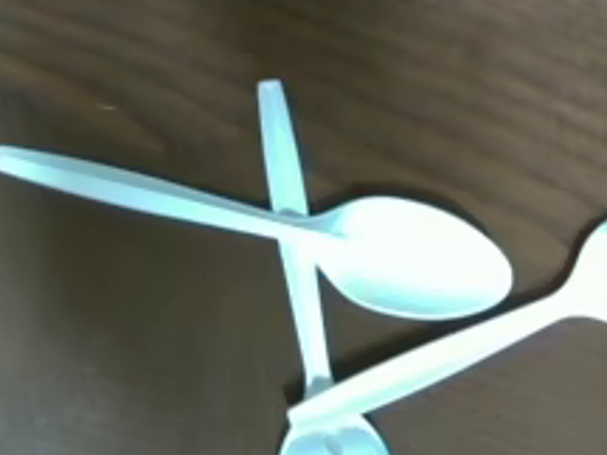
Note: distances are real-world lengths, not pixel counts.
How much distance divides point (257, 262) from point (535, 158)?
0.11m

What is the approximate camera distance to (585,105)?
339 mm

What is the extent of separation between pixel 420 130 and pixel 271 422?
0.11 metres

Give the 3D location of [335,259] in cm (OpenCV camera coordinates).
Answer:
(0.9, 1.0, 29.8)

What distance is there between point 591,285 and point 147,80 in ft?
0.53

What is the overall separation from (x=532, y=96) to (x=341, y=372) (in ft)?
0.40

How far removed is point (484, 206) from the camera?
0.32m

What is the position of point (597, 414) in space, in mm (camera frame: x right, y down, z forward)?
(94, 60, 315)

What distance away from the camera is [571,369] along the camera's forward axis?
316 millimetres

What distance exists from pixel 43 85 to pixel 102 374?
97 mm

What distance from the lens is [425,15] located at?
332mm

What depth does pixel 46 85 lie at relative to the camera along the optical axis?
0.967 feet

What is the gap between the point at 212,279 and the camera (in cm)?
29.4

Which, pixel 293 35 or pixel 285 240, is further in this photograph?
pixel 293 35

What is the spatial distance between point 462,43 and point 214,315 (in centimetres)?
13.3

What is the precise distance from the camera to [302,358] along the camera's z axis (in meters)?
0.30

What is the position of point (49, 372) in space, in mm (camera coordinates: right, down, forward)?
(-78, 44, 277)

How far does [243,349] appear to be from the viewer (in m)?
0.29

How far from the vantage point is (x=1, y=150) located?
0.937 ft
